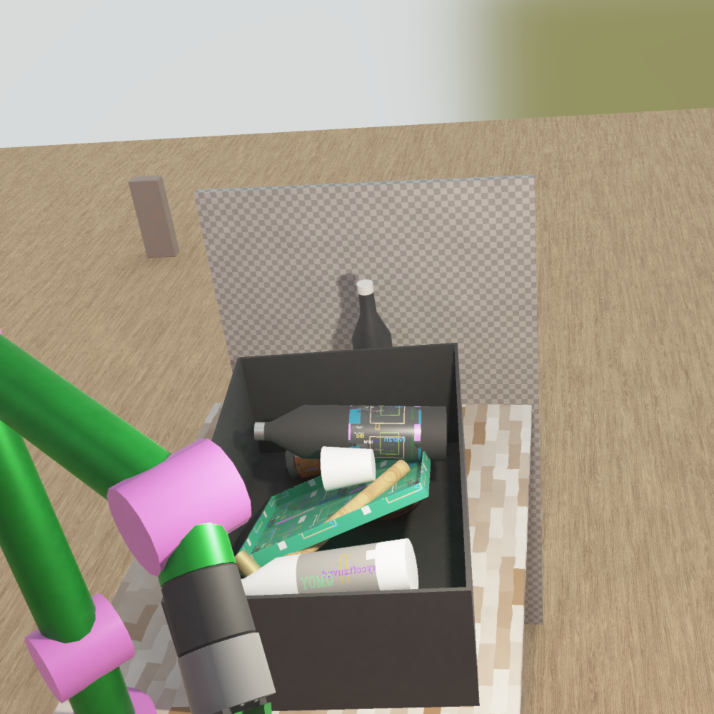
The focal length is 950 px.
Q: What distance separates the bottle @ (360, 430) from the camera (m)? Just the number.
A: 1.51
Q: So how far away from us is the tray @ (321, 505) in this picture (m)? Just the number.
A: 1.56
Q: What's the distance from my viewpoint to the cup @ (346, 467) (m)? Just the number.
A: 1.46
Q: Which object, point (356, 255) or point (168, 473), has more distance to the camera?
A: point (356, 255)
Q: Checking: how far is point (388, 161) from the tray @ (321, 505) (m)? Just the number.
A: 4.09
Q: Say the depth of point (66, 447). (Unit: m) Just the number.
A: 0.95
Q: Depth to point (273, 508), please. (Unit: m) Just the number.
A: 1.68
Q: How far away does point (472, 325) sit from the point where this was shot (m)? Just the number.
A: 2.00
